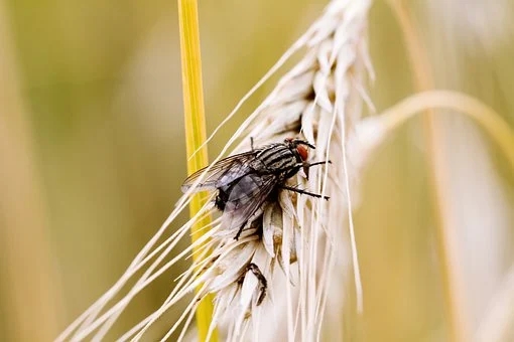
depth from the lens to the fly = 0.103m
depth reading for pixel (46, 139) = 0.113m
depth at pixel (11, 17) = 0.113m
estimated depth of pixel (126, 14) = 0.117m
